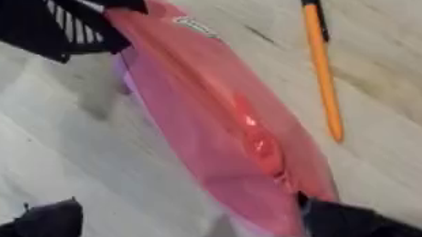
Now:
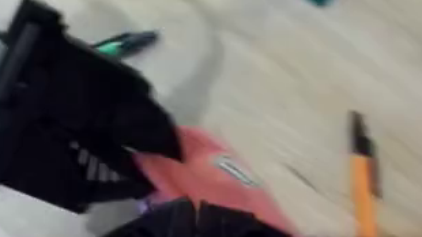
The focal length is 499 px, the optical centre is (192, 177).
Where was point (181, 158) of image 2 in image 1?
[146, 11]
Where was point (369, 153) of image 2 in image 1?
[316, 2]
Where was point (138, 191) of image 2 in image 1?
[112, 45]
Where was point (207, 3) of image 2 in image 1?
out of view
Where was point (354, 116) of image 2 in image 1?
out of view
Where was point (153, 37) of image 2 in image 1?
out of view
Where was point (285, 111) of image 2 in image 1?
out of view
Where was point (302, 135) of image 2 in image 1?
out of view
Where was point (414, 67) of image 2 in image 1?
out of view
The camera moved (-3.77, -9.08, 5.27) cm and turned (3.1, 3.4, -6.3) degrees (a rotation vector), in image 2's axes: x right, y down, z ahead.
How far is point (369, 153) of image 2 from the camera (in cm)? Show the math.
Match in image 1: (316, 2)
Lens distortion: small
Without the rotation = (316, 2) rotated by (-3.1, -3.4, 6.3) degrees = (300, 46)
Shift in y = 46 − 153 = -107 px
Pixels from centre = 46 − 177 = -131 px
Depth = (focal length × move down − pixels from centre × move ahead) / shift = (499 × (-9.08) − (-131) × 5.27) / (-107) = (-4530.92 − (-690.37)) / (-107) = -3840.55 / (-107) = 35.9 cm
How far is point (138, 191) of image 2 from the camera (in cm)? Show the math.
Match in image 1: (112, 45)
Lens distortion: small
Without the rotation = (112, 45) rotated by (-3.1, -3.4, 6.3) degrees = (96, 63)
Shift in y = 63 − 191 = -128 px
Pixels from centre = 63 − 177 = -114 px
Depth = (focal length × move down − pixels from centre × move ahead) / shift = (499 × (-9.08) − (-114) × 5.27) / (-128) = (-4530.92 − (-600.78)) / (-128) = -3930.14 / (-128) = 30.7 cm
